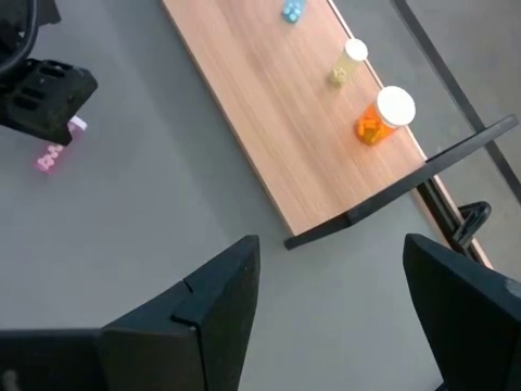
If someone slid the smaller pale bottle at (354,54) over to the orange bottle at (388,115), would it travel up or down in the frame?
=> Down
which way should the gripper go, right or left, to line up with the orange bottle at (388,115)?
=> Right
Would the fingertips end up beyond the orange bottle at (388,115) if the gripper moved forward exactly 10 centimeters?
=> No
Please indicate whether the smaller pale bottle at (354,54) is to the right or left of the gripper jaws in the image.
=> Right
